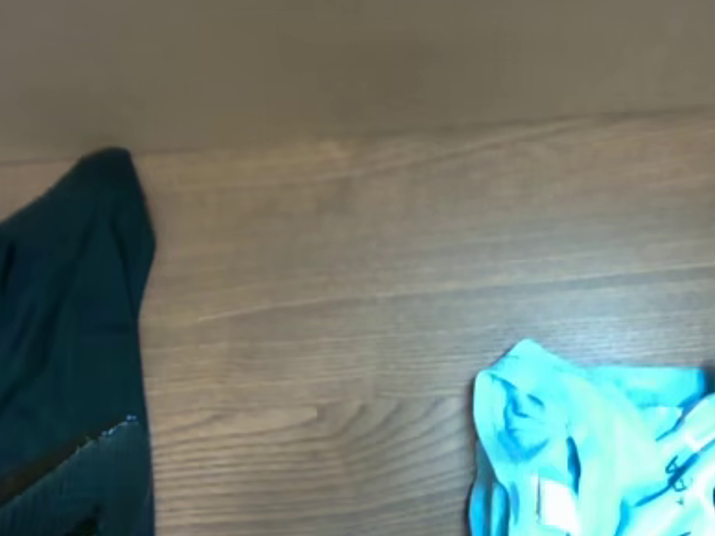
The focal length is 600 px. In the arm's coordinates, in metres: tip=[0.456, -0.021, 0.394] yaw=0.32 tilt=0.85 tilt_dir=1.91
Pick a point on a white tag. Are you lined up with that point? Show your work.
White tag: pixel (555, 496)
Where the gripper would land, going straight down: (442, 480)
Error right in the picture ≈ 0.081 m
Error up in the picture ≈ -0.011 m
Picture right, in the arm's axes = (cos(yaw), sin(yaw)) = (cos(0.32), sin(0.32)) = (0.949, 0.315)
Picture up, in the arm's axes = (-sin(yaw), cos(yaw)) = (-0.315, 0.949)
Move = error right × picture right + error up × picture up = 0.081 × (0.949, 0.315) + (-0.011) × (-0.315, 0.949) = (0.080, 0.015) m
New position = tip + move = (0.456, -0.021) + (0.080, 0.015) = (0.536, -0.006) m
Distance to move = √(0.080² + 0.015²) = 0.081 m
Lined up (within 0.02 m)? 0.081 ≥ 0.02, so no
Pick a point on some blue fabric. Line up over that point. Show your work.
Blue fabric: pixel (605, 433)
Where the gripper would land, going straight down: (442, 480)
Error right in the picture ≈ 0.125 m
Error up in the picture ≈ 0.034 m
Picture right, in the arm's axes = (cos(yaw), sin(yaw)) = (cos(0.32), sin(0.32)) = (0.949, 0.315)
Picture up, in the arm's axes = (-sin(yaw), cos(yaw)) = (-0.315, 0.949)
Move = error right × picture right + error up × picture up = 0.125 × (0.949, 0.315) + 0.034 × (-0.315, 0.949) = (0.108, 0.072) m
New position = tip + move = (0.456, -0.021) + (0.108, 0.072) = (0.564, 0.051) m
Distance to move = √(0.108² + 0.072²) = 0.130 m
Lined up before the move (within 0.02 m)? 0.130 ≥ 0.02, so no
